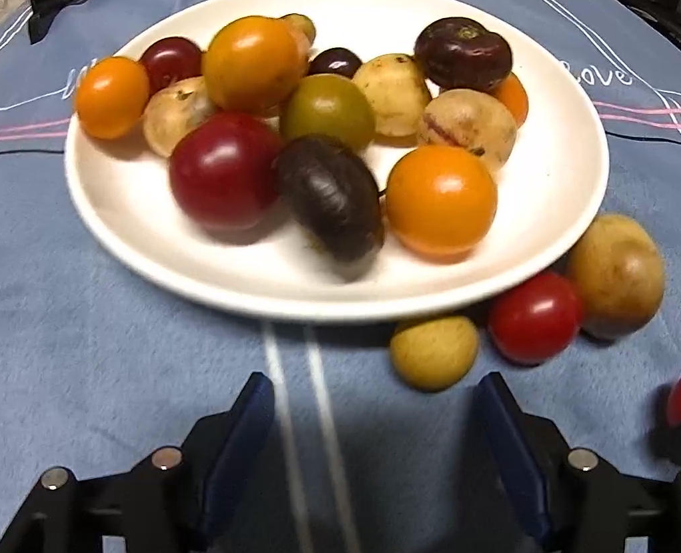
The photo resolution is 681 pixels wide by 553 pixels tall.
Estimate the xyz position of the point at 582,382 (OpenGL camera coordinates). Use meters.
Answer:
(0.087, -0.039, -0.126)

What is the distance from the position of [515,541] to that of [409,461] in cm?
4.4

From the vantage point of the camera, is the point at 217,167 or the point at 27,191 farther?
the point at 27,191

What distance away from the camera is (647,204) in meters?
0.18

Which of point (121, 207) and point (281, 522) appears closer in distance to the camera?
point (281, 522)

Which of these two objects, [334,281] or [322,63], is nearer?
[334,281]

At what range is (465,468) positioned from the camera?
112 mm

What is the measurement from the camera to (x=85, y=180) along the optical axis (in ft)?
0.43

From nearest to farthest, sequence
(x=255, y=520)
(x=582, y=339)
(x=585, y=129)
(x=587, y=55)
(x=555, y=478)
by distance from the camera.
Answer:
(x=555, y=478), (x=255, y=520), (x=582, y=339), (x=585, y=129), (x=587, y=55)

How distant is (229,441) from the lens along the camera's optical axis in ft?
0.28

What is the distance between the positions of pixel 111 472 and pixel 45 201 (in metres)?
0.13

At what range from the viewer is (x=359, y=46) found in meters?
0.23

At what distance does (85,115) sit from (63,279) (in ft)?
0.22

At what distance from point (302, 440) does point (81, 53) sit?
1.040ft

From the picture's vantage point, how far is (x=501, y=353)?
13.3cm

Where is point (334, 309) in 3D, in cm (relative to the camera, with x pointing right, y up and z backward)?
(-0.2, -0.8, -10.5)

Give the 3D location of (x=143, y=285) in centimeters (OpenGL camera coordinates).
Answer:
(-7.4, -0.4, -14.1)

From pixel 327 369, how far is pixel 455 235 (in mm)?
59

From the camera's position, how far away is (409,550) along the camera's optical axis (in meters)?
0.10

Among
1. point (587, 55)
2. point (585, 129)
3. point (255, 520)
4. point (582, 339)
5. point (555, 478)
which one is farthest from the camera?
point (587, 55)

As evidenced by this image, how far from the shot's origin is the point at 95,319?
13.3cm

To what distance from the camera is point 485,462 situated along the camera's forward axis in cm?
11.3

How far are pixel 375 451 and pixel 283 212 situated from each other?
93 millimetres
